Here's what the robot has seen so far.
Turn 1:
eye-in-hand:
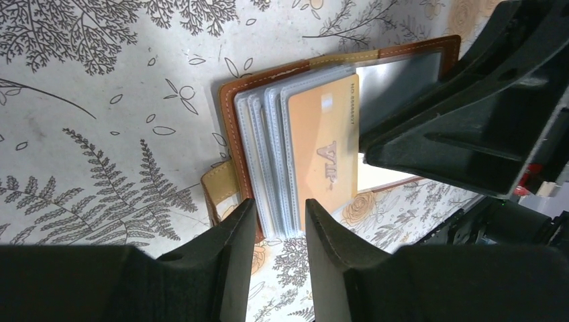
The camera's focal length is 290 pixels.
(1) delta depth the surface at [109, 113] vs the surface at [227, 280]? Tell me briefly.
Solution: Roughly 4.7 cm.
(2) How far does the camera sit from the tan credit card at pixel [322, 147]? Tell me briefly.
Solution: 16.3 cm or so.
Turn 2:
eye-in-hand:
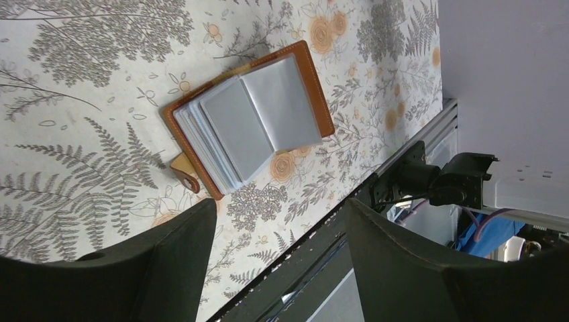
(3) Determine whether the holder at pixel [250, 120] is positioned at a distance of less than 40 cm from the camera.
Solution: yes
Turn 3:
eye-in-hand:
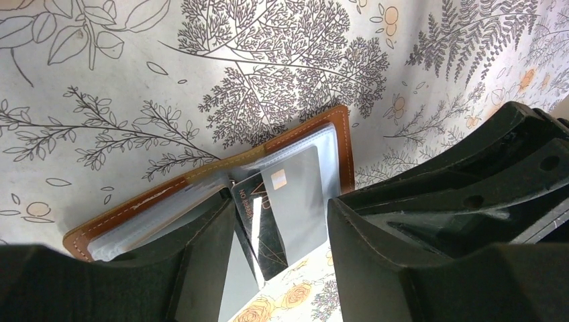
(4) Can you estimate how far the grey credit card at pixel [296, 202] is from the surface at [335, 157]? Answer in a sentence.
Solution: It comes to 3.7 cm.
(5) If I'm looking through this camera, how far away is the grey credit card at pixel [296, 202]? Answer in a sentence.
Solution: Its depth is about 17.4 cm.
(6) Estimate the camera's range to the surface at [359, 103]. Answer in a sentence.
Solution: The camera is 18.5 cm from the surface at [359, 103].
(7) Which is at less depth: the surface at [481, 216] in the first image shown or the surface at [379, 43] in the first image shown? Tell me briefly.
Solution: the surface at [379, 43] in the first image shown
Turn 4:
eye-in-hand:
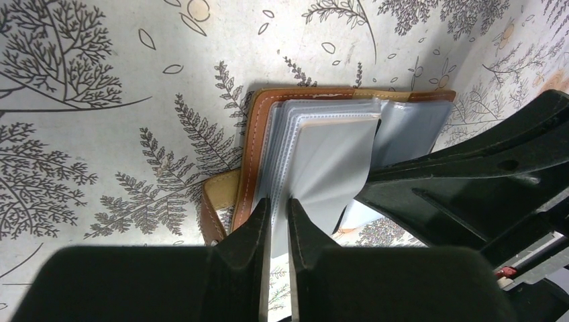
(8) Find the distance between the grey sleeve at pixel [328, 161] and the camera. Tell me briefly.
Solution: Close to 14.7 cm.
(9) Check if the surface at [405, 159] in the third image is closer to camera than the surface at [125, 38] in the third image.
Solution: no
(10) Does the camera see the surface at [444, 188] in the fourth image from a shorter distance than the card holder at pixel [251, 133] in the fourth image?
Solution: no
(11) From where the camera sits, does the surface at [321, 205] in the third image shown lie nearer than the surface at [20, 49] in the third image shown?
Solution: no
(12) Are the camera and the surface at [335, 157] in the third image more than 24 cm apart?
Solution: no
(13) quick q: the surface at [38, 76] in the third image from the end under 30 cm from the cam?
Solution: yes
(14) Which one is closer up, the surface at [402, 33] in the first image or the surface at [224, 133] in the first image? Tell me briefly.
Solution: Going with the surface at [224, 133] in the first image.
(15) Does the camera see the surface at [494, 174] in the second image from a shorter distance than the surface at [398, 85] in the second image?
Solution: yes
